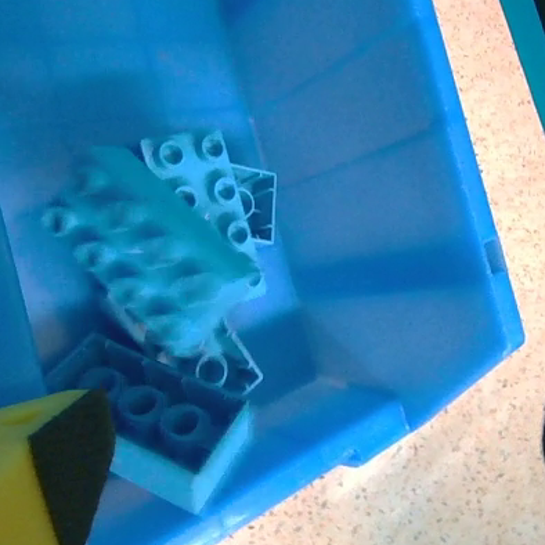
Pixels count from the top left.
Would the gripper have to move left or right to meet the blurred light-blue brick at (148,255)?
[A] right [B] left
B
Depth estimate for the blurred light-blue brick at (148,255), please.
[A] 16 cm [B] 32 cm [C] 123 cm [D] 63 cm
A
